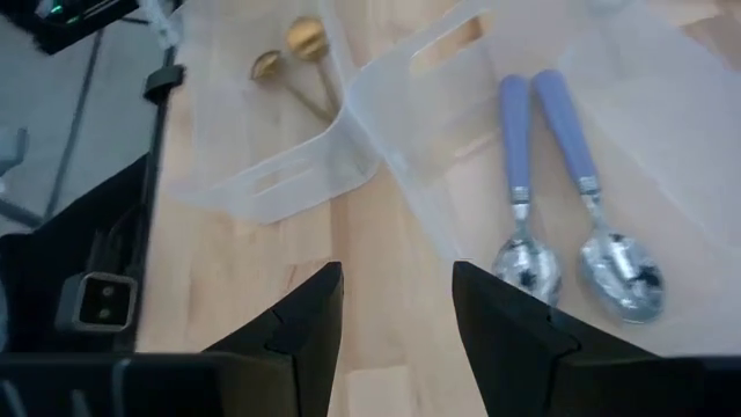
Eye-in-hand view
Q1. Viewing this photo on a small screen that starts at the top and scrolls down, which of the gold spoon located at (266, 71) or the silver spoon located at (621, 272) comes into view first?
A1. The gold spoon.

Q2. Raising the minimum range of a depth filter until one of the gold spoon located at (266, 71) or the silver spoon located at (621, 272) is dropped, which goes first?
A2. The silver spoon.

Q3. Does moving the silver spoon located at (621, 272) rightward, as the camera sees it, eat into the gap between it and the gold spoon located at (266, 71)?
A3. No.

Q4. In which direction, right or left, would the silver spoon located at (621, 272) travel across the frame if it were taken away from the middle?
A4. Right.

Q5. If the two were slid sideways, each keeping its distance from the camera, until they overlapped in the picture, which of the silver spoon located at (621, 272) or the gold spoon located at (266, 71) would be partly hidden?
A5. The gold spoon.

